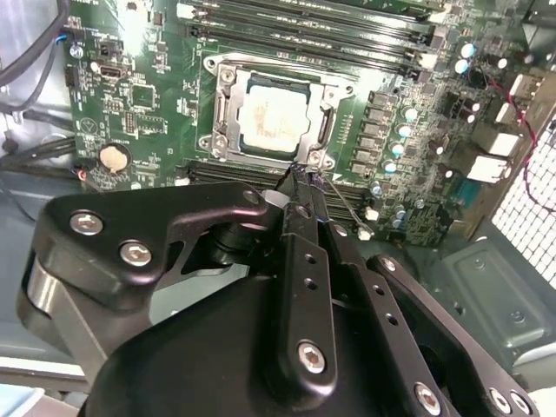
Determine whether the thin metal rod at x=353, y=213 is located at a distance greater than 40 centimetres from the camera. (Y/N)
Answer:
N
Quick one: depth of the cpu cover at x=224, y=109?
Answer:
23.5 centimetres.
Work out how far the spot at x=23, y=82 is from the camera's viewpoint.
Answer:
The depth is 24.7 centimetres.
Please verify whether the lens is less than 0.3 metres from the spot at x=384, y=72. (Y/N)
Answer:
Y
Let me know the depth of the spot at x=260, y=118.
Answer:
Around 23.6 centimetres.
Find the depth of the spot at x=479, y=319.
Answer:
About 20.5 centimetres.
